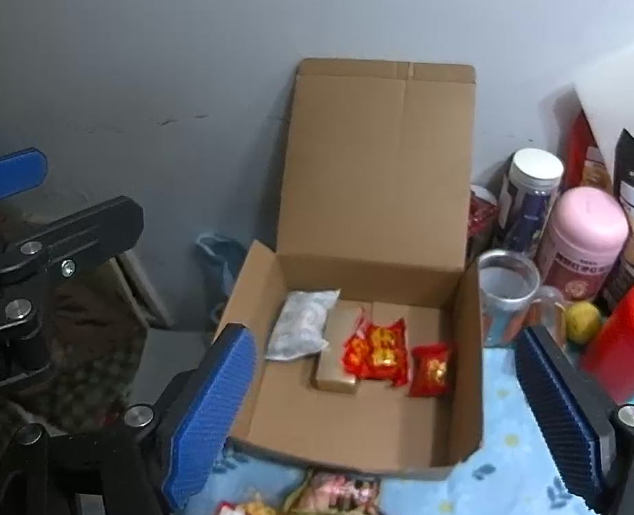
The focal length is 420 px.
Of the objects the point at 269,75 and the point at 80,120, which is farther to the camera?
the point at 80,120

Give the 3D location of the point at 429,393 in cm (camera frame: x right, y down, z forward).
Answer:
(12.2, 15.7, 45.3)

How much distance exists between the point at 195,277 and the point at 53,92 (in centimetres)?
49.6

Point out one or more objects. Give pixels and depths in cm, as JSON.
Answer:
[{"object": "open cardboard box", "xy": [368, 295], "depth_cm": 54.9}]

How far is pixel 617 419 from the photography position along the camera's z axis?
0.218 feet

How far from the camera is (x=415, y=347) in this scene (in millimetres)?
506

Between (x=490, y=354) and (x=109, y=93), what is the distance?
27.66 inches

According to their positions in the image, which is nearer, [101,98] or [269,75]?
[269,75]

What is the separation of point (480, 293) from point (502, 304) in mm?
42

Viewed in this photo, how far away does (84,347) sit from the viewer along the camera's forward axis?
0.83m

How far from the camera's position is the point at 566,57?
396 mm

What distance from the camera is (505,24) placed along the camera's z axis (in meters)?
0.39

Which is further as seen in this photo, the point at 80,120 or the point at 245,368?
the point at 80,120

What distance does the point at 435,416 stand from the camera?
1.463 feet

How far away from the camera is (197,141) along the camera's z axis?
639 millimetres

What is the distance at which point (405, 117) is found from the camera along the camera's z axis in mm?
469

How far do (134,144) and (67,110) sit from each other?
169 mm

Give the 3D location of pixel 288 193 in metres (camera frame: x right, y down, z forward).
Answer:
(-0.035, -0.076, 0.509)
